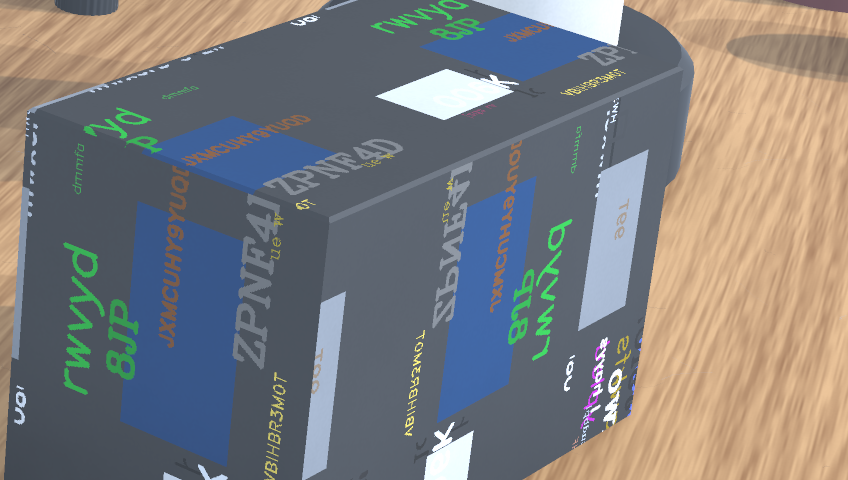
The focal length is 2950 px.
Estimate depth: pixel (805, 437). Round it. Say it as you would aloud.

Sixty-six centimetres

Report the depth value at pixel (586, 341). Round it. Say it as you would aloud.

Sixty-three centimetres

How far away does pixel (391, 129) sit from the point where this was shot? Round it. Say it as you would aloud.

Fifty-seven centimetres

Can you measure pixel (515, 257) to pixel (391, 129)? Round it. Say it as you would aloud.

Four centimetres

